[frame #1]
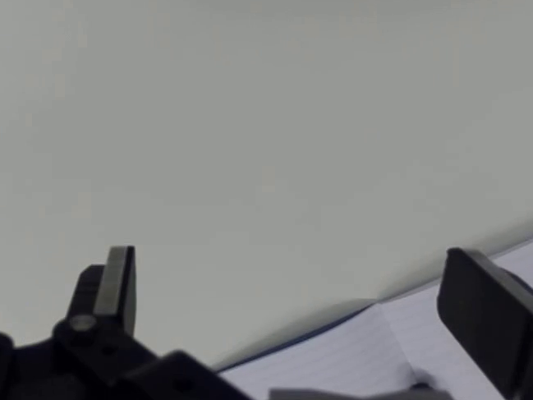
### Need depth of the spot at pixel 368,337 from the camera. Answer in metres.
0.393 m

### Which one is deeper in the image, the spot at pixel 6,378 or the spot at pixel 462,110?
The spot at pixel 462,110

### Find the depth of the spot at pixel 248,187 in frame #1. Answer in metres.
0.376 m

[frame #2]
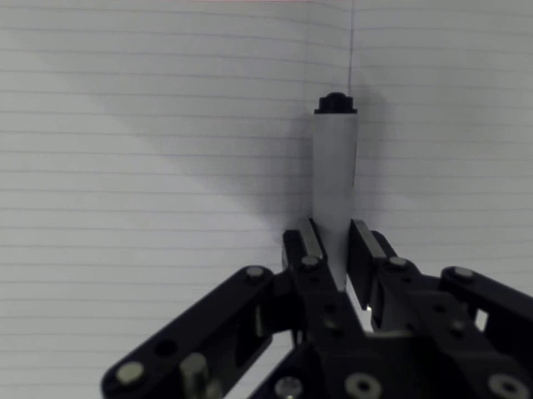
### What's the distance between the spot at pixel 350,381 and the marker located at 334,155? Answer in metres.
0.093 m

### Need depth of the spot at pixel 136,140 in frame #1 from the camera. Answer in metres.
0.370 m

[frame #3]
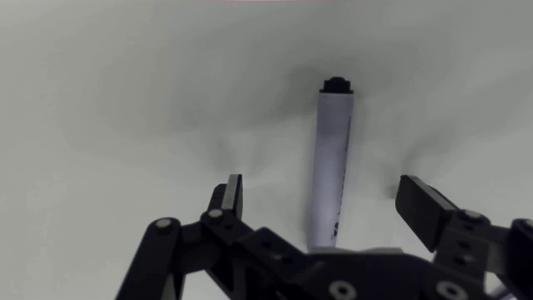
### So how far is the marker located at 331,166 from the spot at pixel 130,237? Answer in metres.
0.132 m

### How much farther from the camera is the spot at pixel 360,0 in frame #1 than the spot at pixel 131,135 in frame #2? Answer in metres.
0.194 m

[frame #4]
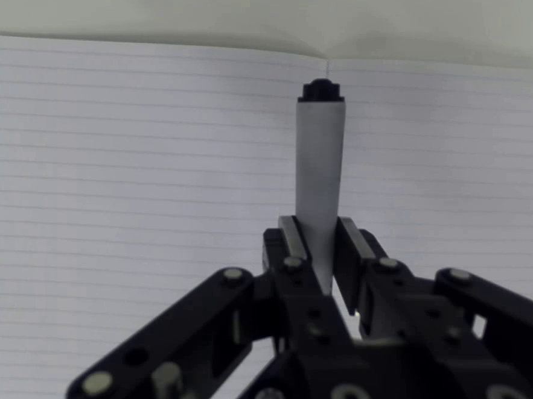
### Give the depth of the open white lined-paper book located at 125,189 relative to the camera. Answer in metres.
0.215 m

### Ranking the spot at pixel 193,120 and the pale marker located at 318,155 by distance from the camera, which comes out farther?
The spot at pixel 193,120

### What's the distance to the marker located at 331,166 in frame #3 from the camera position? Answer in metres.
0.146 m

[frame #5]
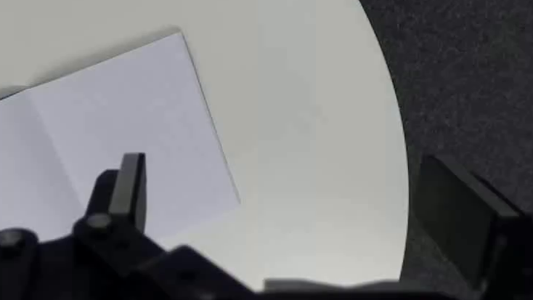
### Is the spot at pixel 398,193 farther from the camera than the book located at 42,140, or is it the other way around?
The spot at pixel 398,193

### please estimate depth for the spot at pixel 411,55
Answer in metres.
1.439 m

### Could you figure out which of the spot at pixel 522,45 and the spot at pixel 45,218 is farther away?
The spot at pixel 522,45

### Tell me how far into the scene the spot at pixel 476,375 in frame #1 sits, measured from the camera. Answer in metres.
0.397 m

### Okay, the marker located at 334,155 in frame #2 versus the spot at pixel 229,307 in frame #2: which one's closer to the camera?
The spot at pixel 229,307 in frame #2

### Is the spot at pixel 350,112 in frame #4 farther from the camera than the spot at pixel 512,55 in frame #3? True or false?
True

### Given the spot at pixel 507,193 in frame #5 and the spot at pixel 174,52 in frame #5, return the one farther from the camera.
The spot at pixel 507,193 in frame #5

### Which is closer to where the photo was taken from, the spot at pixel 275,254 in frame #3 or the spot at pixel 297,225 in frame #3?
The spot at pixel 275,254 in frame #3

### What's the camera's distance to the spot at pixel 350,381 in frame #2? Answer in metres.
0.071 m

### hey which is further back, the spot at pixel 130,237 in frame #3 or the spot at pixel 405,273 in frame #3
The spot at pixel 130,237 in frame #3

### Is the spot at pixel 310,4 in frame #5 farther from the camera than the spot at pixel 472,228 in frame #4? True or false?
True

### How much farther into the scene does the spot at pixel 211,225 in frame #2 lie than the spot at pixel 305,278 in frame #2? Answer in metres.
0.052 m

